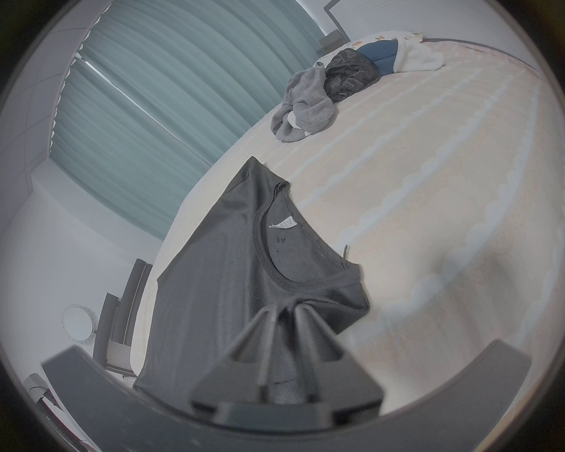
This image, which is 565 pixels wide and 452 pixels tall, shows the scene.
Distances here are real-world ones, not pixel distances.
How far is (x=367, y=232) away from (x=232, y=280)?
7.03 inches

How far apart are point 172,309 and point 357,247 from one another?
41.0 centimetres

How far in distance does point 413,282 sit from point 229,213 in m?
0.330

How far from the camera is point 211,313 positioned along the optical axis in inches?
7.46

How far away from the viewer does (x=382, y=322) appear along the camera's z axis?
8.4 cm

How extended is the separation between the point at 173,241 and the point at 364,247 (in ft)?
2.685

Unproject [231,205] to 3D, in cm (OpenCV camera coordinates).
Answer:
(-11.3, -4.7, 32.8)

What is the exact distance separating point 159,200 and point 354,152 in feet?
7.392

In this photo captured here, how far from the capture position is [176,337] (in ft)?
0.726

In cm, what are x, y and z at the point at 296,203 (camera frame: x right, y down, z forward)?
(2.0, -3.1, 20.7)

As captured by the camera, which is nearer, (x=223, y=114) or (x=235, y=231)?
(x=235, y=231)

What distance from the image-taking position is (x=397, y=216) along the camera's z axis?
114mm

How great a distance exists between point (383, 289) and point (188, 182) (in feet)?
6.412

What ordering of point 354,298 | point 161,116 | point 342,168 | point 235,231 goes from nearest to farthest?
point 354,298 < point 342,168 < point 235,231 < point 161,116

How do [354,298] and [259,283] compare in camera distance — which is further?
[259,283]

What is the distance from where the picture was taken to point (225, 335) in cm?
15.5

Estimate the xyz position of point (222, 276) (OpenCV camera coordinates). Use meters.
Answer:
(-0.092, 0.078, 0.222)

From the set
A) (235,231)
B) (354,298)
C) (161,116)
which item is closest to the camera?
(354,298)

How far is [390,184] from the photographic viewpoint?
13.1 cm

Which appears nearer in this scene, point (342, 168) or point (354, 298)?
point (354, 298)

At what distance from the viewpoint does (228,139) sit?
1.330 metres

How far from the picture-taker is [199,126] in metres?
1.187

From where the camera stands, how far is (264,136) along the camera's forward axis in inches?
21.14
